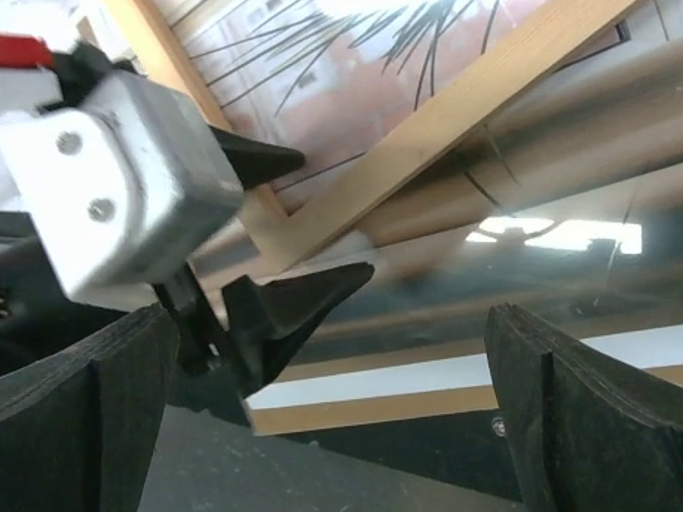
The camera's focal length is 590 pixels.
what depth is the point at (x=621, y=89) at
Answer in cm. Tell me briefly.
I'd estimate 22 centimetres.
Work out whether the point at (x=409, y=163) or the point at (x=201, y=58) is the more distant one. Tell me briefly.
The point at (x=201, y=58) is further.
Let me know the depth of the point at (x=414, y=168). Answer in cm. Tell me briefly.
Its depth is about 26 centimetres.
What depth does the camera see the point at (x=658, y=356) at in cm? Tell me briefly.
I'd say 24 centimetres.
